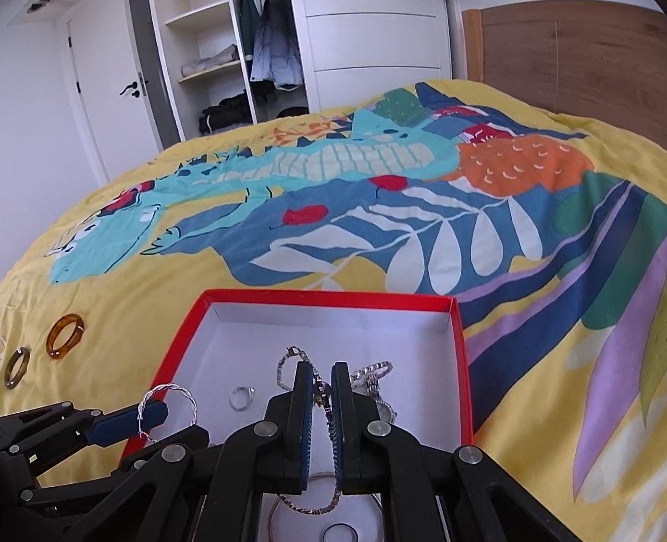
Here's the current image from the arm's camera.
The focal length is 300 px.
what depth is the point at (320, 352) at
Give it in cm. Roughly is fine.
22 centimeters
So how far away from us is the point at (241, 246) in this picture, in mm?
347 millimeters
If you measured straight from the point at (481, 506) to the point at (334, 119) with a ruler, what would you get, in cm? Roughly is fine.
100 centimeters
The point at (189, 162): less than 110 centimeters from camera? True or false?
true
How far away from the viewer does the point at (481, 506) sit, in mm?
43 millimeters
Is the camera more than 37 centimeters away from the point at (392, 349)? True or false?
false
